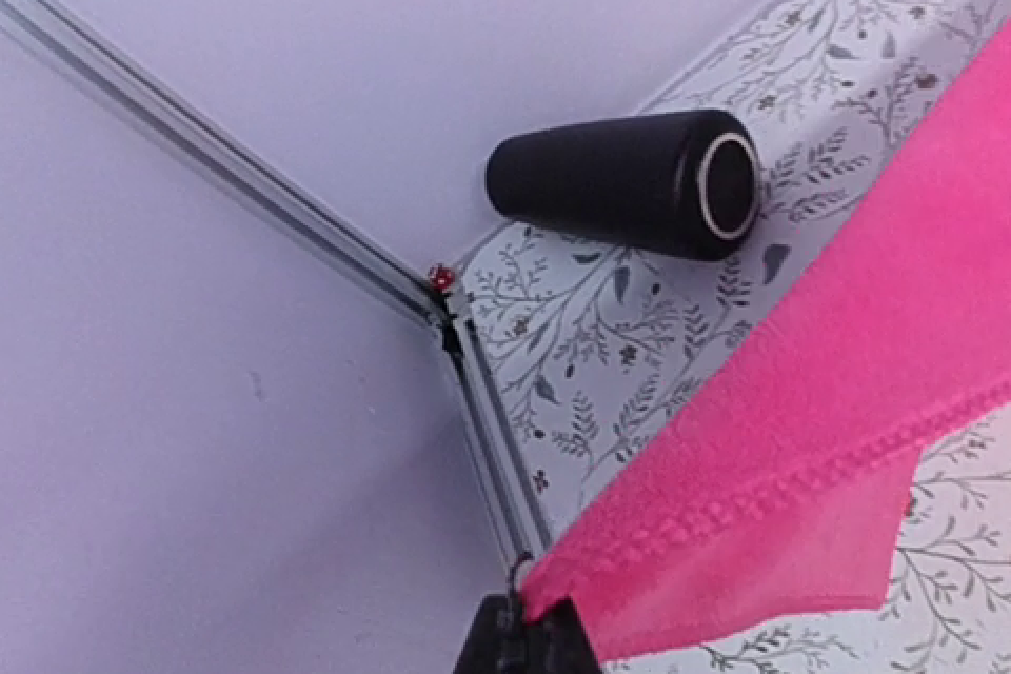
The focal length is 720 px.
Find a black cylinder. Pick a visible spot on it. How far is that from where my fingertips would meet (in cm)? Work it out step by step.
Where the fingertips would meet: pixel (527, 621), depth ≈ 9.4 cm
Black cylinder: pixel (668, 182), depth ≈ 41.9 cm
Ahead = object depth − fingertip depth = 41.9 − 9.4 = 32.5 cm
Right of the fingertips ≈ 8.5 cm
Down from the fingertips ≈ -9.7 cm
Total distance = √(ahead² + right² + down²) = √(32.5² + 8.5² + (-9.7)²) = 35.0 cm
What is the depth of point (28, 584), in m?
0.21
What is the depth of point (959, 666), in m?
0.26
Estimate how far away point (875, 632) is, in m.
0.30
